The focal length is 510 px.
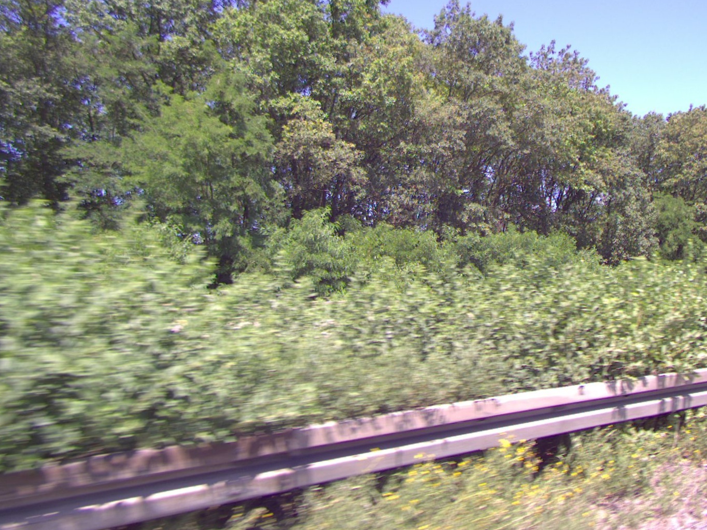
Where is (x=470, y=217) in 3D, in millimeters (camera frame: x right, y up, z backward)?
(8289, 3221, -35392)

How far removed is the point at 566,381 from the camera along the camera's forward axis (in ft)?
10.9

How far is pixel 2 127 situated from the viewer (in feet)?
135

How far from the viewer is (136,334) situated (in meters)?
2.57

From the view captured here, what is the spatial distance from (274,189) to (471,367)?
26.0 m

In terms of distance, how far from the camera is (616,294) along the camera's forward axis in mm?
3953

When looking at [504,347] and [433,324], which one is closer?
[504,347]

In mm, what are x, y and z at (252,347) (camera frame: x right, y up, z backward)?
(-571, -453, -3006)

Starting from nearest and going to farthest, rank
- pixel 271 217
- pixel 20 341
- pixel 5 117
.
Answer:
pixel 20 341
pixel 271 217
pixel 5 117

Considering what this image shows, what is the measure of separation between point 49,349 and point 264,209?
30.3 metres

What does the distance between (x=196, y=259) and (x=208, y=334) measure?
614 millimetres

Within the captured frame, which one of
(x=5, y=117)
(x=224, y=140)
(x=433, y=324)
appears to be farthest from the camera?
(x=5, y=117)

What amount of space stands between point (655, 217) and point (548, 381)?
55.6 m

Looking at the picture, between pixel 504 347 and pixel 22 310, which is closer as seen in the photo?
pixel 22 310

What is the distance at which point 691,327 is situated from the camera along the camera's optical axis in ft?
12.2

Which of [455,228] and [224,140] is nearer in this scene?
[224,140]

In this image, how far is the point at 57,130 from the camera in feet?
114

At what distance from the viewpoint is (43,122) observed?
33955 mm

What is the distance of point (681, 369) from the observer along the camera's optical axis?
3.71 m

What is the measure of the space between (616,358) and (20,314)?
3.42 m

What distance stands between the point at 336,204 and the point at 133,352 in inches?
1381

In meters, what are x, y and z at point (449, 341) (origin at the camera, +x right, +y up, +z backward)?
(0.75, -0.57, -3.94)

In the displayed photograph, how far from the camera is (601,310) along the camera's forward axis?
361 centimetres
